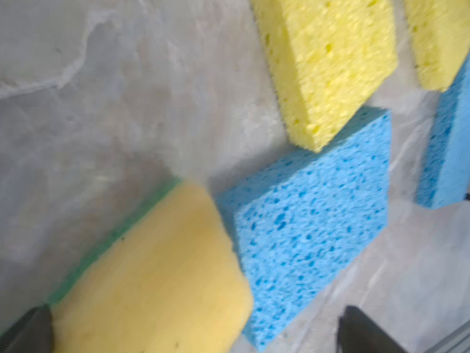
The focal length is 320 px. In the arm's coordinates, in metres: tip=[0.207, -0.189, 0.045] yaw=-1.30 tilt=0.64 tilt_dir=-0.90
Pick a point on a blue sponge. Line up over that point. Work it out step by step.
Blue sponge: pixel (457, 128)
Spot straight below the gripper: (170, 290)
Offset right in the picture ≈ 0.274 m
Offset up in the picture ≈ 0.018 m
Picture right, in the arm's axes = (cos(yaw), sin(yaw)) = (cos(-1.30), sin(-1.30)) = (0.267, -0.964)
Picture up, in the arm's axes = (-sin(yaw), cos(yaw)) = (0.964, 0.267)
Move = offset right × picture right + offset up × picture up = 0.274 × (0.267, -0.964) + 0.018 × (0.964, 0.267) = (0.091, -0.259) m
New position = tip + move = (0.207, -0.189) + (0.091, -0.259) = (0.298, -0.448) m
Distance to move = √(0.091² + (-0.259)²) = 0.275 m
Lined up before moving (within 0.02 m)? 0.275 ≥ 0.02, so no
